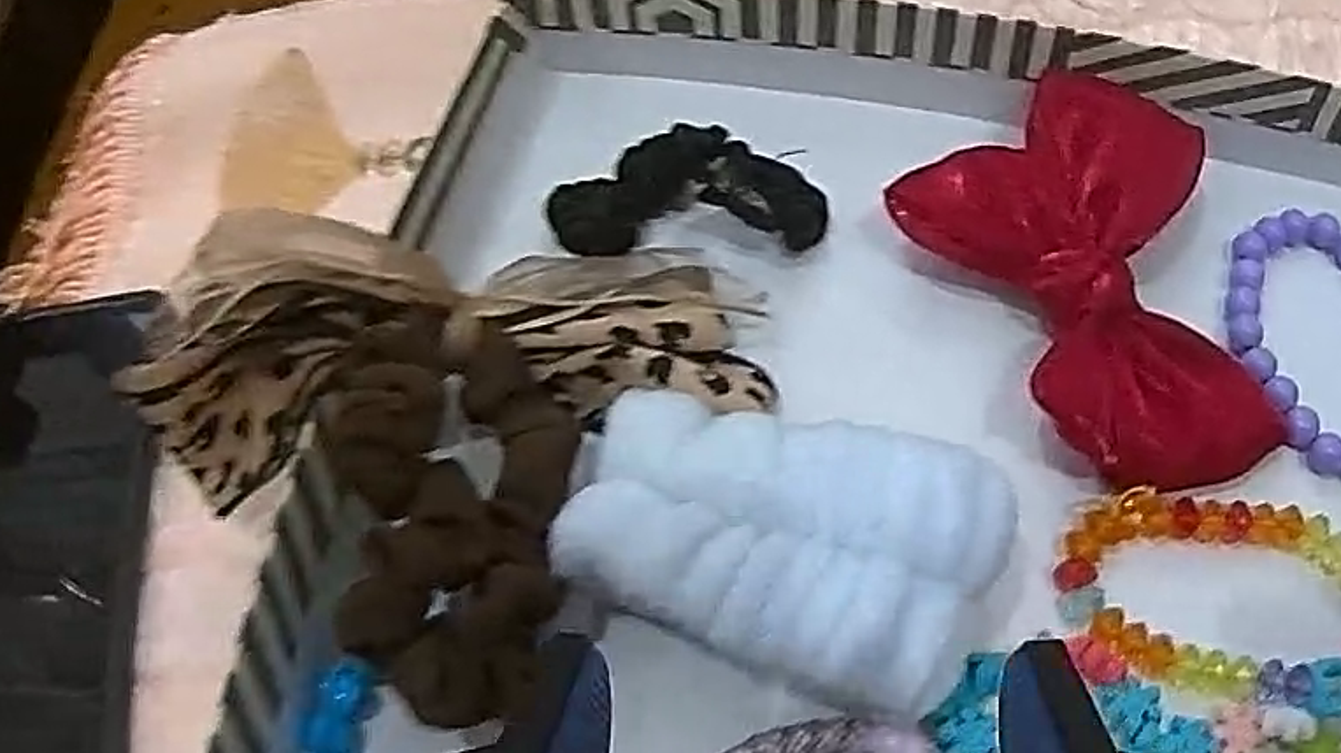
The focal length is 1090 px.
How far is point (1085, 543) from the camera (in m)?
0.224
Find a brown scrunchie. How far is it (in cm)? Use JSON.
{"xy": [466, 662], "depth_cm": 19.1}
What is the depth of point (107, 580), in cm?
21.5
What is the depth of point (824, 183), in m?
0.273
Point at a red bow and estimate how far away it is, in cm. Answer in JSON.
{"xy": [1052, 218], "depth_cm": 24.2}
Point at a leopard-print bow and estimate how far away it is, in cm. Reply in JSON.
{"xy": [271, 306], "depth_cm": 18.8}
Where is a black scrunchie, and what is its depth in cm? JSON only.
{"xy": [690, 164], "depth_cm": 24.1}
